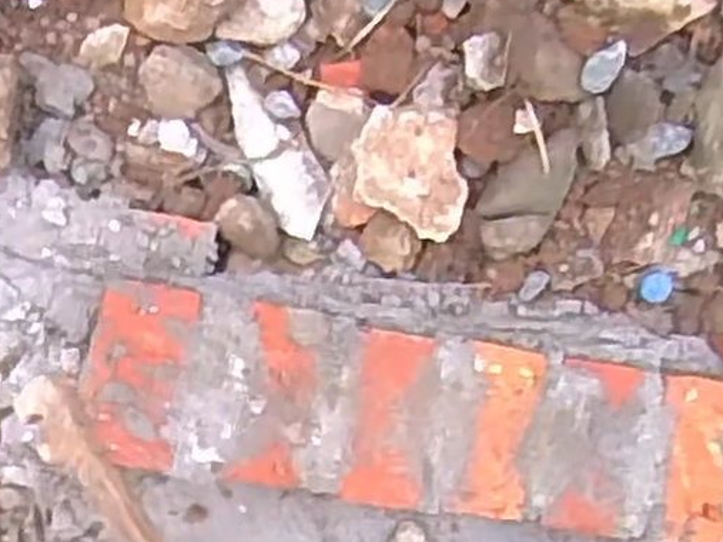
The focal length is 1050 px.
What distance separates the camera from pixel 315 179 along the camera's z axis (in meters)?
1.004

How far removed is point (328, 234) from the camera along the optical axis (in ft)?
3.336

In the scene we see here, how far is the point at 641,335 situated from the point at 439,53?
326 millimetres

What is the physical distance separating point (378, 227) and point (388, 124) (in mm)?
100

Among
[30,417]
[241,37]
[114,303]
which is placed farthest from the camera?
[241,37]

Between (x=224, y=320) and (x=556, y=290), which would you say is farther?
(x=556, y=290)

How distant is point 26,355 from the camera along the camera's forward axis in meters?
0.909

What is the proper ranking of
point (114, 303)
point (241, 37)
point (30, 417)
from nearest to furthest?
point (30, 417) → point (114, 303) → point (241, 37)

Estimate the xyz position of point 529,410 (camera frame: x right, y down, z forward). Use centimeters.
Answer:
(15.0, 12.4, 95.1)

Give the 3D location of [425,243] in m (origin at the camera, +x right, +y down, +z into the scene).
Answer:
(0.060, -0.026, 1.001)

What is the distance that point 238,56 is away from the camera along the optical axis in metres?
0.975

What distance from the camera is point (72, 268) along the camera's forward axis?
929 mm

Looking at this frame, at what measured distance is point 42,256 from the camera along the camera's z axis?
93.1 cm

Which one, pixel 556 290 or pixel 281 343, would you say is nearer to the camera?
pixel 281 343

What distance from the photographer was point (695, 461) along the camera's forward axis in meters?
0.986

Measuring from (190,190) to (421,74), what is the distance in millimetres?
245

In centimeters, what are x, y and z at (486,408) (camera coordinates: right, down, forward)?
(11.2, 12.3, 94.8)

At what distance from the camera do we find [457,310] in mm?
999

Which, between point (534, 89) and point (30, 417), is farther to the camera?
point (534, 89)

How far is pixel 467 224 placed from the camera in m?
0.991

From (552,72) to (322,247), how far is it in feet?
0.882

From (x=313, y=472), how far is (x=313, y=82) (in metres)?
0.362

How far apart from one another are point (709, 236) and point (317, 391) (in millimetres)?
408
